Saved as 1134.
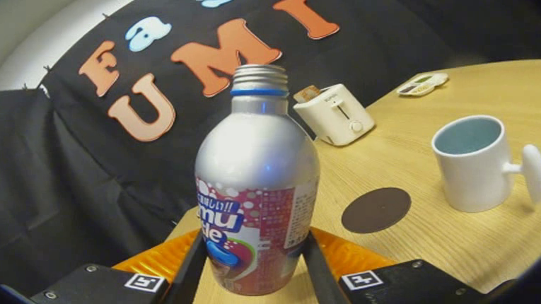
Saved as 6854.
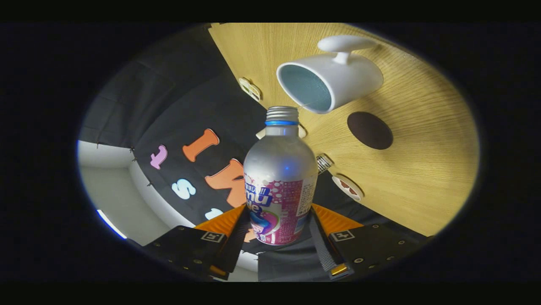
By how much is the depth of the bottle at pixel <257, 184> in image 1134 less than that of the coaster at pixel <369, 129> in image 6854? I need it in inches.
3.0 in
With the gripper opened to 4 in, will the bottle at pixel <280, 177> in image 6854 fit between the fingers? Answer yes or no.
yes
